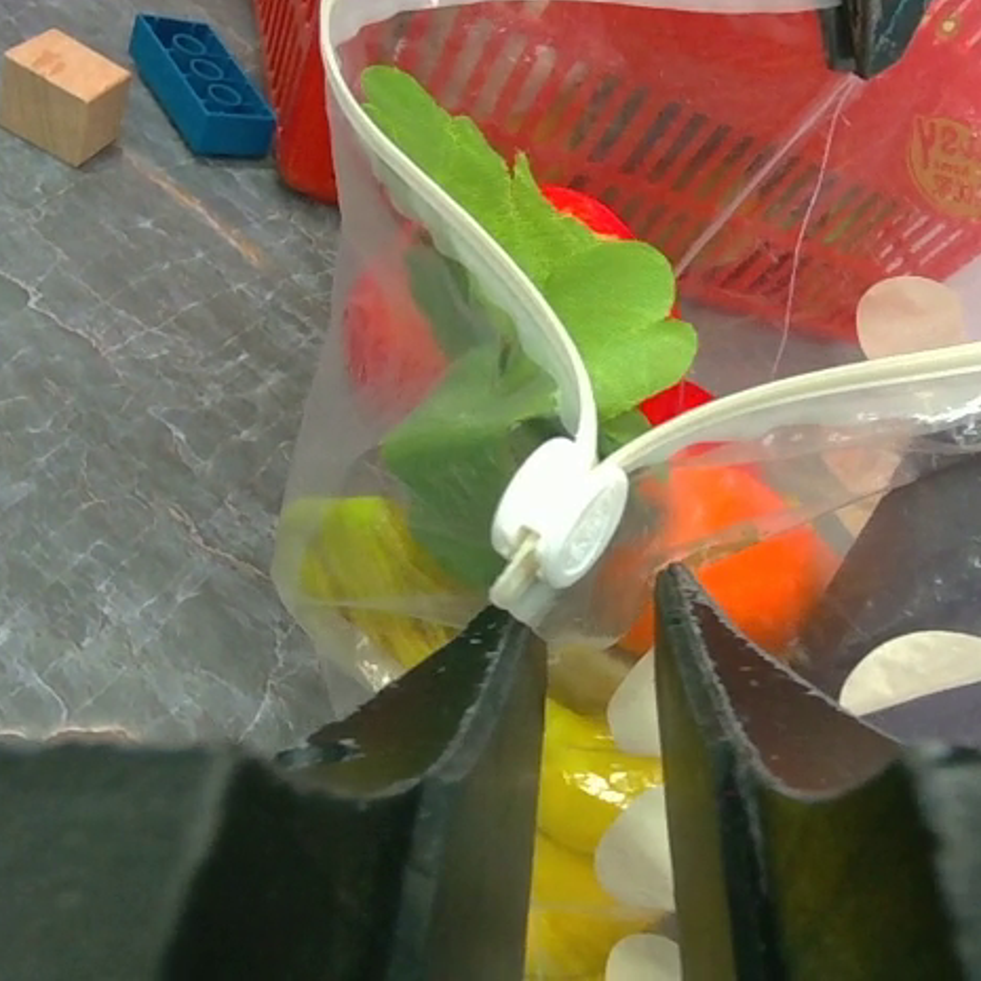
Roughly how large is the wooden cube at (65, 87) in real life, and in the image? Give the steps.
Physical size ≈ 4.0 cm
Opposite edges: (34, 144), (88, 46)
Size in pixels = √((88 − 34)² + (144 − 46)²) = 112 px
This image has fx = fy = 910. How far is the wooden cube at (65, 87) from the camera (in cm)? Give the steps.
Distance = focal length × physical size ÷ size in pixels = 910 × 4.0 ÷ 112 = 32.5 cm
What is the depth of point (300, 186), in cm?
38.1
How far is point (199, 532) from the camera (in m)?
0.27
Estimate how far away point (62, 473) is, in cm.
25.8
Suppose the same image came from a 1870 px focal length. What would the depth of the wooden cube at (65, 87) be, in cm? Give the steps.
Distance = focal length × physical size ÷ size in pixels = 1870 × 4.0 ÷ 112 = 66.8 cm
